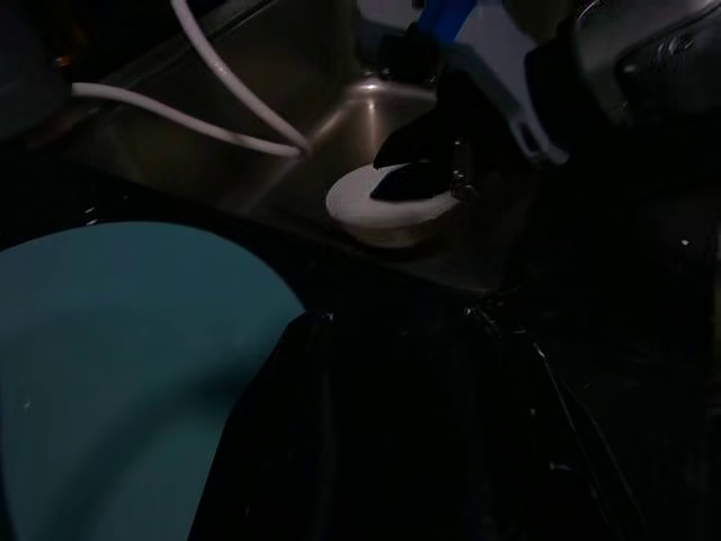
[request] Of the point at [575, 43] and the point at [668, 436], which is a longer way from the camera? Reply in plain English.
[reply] The point at [575, 43] is further.
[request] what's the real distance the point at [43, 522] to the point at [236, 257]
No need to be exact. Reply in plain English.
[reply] Close to 11 centimetres.
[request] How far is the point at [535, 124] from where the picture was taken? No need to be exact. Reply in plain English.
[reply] Somewhere near 21 centimetres.
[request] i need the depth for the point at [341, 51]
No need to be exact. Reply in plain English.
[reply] About 58 centimetres.
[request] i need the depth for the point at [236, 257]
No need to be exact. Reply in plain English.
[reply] Around 20 centimetres.
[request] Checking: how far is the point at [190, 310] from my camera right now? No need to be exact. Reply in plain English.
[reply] It's about 19 centimetres away.
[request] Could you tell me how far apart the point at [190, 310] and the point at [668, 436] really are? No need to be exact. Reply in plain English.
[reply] They're about 18 centimetres apart.
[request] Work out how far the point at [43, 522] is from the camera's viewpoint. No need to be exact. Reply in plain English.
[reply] Maybe 14 centimetres.
